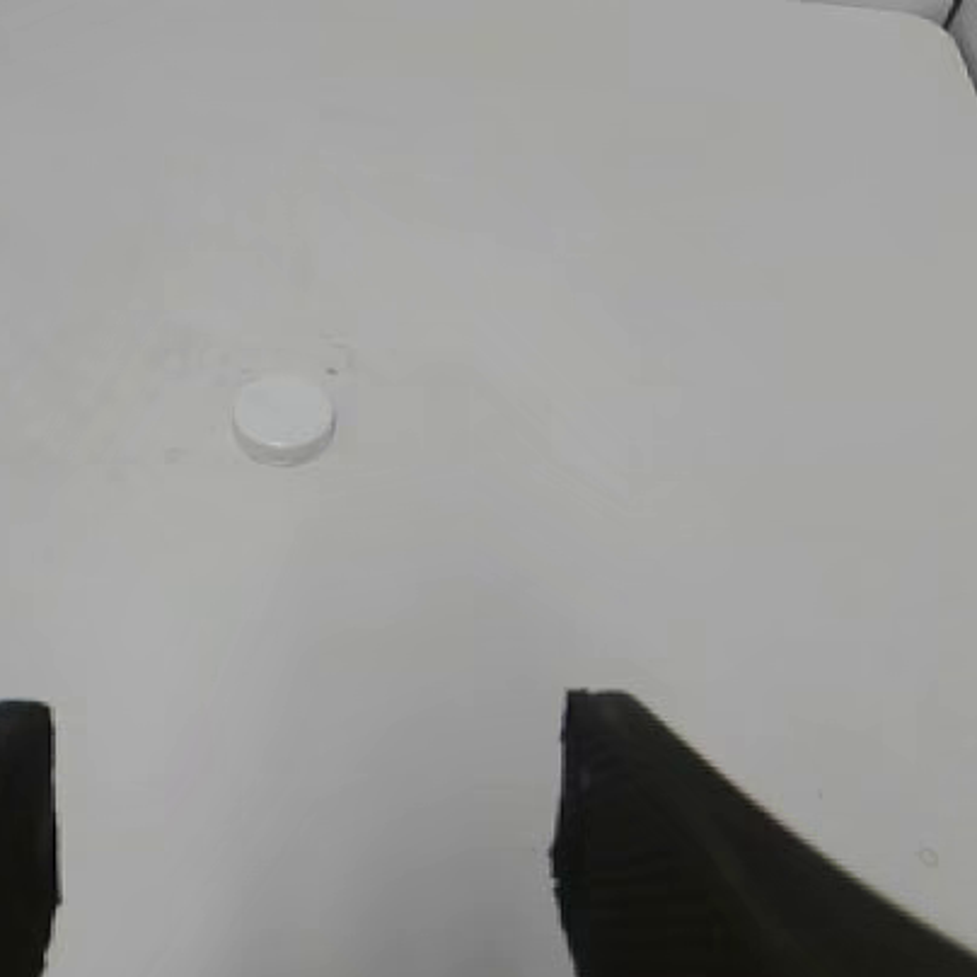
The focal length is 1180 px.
How wide is the white cap at pixel (x=284, y=412), so I know how far to open the claw? (in centimetres)
3.6 centimetres
How far off is the white cap at pixel (x=284, y=412) from whoever took this picture? (in centimetres)
43.0 centimetres
